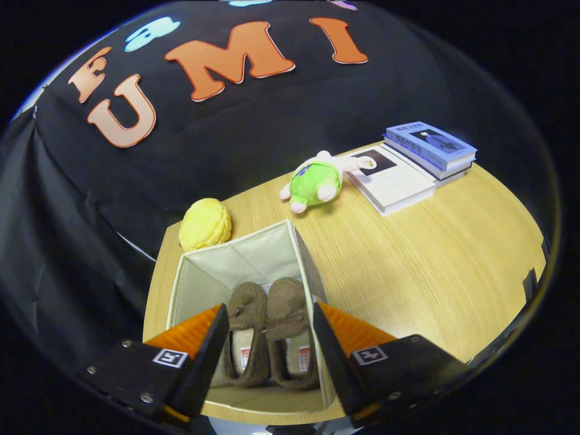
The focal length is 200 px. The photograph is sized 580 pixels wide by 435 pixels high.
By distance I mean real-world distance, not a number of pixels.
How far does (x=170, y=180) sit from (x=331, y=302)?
747mm

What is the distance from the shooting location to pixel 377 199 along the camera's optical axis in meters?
0.405

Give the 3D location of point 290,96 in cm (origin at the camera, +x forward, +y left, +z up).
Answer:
(55.2, -1.3, 46.6)

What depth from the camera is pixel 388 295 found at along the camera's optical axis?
0.277 metres

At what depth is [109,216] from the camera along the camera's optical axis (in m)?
0.696

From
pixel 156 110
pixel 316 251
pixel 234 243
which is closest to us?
pixel 234 243

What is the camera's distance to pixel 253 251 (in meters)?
0.279

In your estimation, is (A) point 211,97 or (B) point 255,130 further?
(B) point 255,130

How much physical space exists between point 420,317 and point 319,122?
708mm

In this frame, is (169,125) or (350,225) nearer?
(350,225)

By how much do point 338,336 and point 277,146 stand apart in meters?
0.702

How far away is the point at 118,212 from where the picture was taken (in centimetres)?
70.0

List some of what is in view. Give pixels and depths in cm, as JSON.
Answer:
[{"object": "yellow plush", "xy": [204, 225], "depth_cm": 46.1}, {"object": "storage box", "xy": [241, 259], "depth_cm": 29.2}, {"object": "wooden table", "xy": [423, 254], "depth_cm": 30.7}, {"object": "green plush toy", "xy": [315, 180], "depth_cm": 41.4}]

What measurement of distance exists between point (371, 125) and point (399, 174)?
375mm

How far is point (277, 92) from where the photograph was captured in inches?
20.95

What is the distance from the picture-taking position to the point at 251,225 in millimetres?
536

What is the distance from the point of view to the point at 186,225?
0.467 m

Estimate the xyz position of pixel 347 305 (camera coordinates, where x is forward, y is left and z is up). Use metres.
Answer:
(0.289, -0.099, -0.164)
